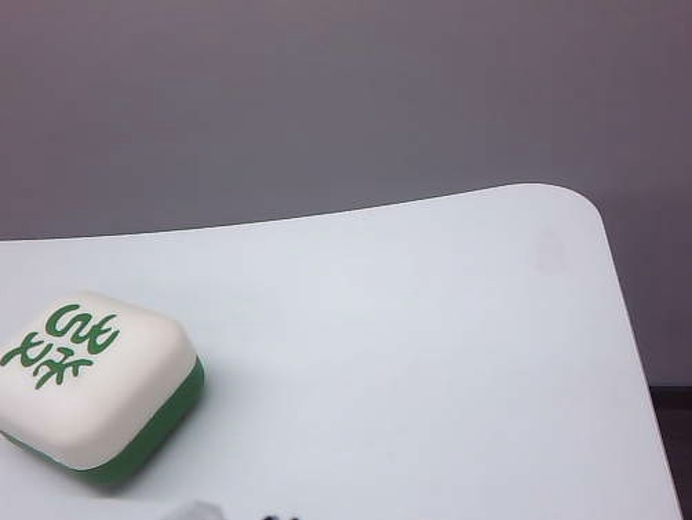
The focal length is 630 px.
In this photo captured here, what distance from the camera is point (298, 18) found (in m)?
0.729

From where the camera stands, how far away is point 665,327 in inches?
37.60

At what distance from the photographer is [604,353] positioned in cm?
33.5

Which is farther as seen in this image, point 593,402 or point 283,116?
point 283,116

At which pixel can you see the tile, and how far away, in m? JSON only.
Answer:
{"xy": [87, 382], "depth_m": 0.301}

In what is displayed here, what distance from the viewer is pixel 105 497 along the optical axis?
1.049 feet

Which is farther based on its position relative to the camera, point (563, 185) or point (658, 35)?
point (563, 185)

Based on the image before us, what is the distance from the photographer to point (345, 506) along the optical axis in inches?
11.52

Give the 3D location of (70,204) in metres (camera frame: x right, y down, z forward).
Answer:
(-0.427, -0.085, 0.977)

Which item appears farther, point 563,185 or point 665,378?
point 665,378

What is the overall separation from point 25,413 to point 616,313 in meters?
0.315

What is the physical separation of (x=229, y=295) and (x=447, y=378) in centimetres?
16.6

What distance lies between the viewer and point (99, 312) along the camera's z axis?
34.0 centimetres

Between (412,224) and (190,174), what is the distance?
0.532 meters

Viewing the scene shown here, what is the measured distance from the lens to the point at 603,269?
0.382 m

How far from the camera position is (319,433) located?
1.074 ft

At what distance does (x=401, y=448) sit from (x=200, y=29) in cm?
61.0

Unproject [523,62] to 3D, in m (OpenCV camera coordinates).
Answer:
(0.200, -0.222, 0.723)
